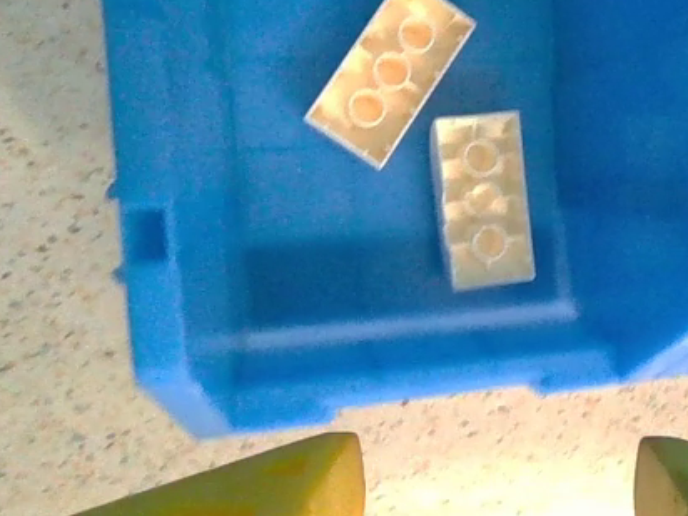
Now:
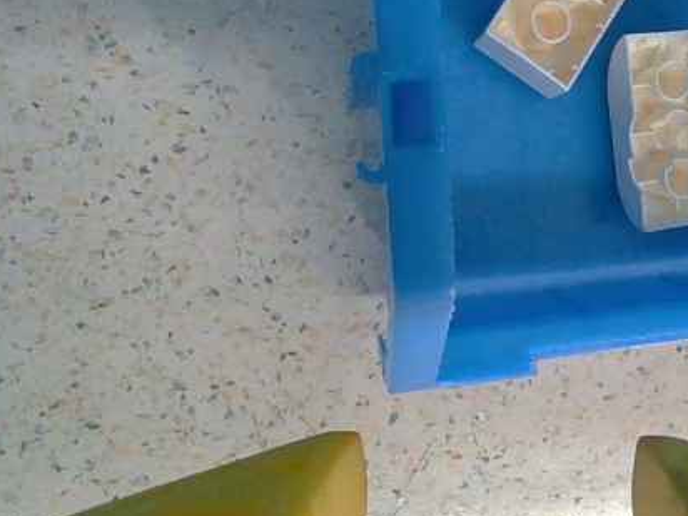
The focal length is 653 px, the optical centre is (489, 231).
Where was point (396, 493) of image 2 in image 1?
out of view
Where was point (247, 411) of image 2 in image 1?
[142, 457]
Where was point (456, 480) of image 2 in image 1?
hidden
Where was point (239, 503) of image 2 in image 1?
on the gripper
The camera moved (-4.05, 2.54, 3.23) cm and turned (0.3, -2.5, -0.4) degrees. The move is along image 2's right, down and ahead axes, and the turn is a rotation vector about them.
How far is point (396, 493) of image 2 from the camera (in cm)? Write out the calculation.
Same point in image 1: out of view, so can't triangulate
Depth by eye ≈ 22.7 cm
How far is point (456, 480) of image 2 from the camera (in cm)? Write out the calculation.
Same point in image 1: hidden, so can't triangulate
Depth by eye ≈ 23.1 cm
